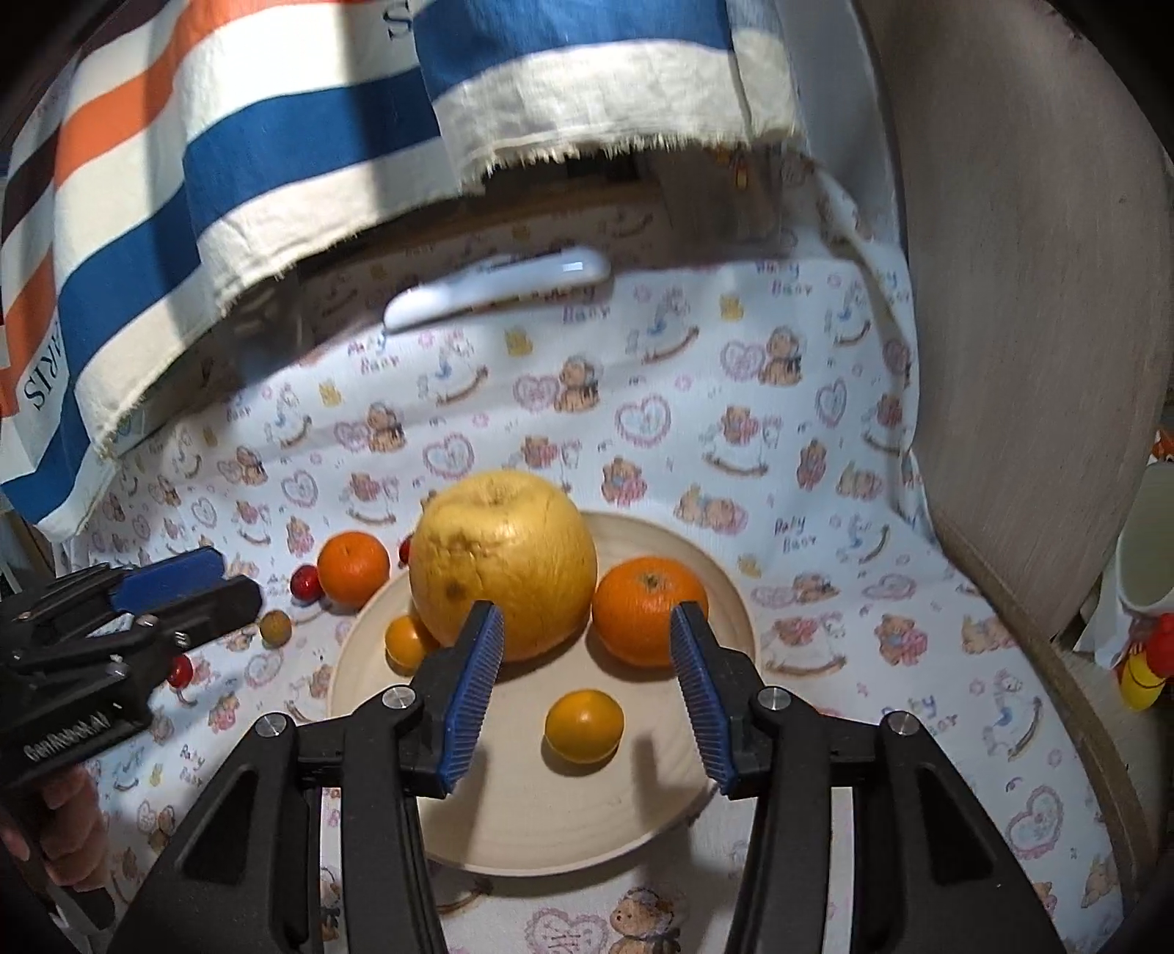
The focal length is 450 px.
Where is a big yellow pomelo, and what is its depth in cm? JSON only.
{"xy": [503, 538], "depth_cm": 16.9}
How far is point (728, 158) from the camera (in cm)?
20.0
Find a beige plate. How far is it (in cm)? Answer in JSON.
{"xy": [523, 813], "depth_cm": 13.7}
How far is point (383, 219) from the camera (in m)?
0.229
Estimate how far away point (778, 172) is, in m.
0.213
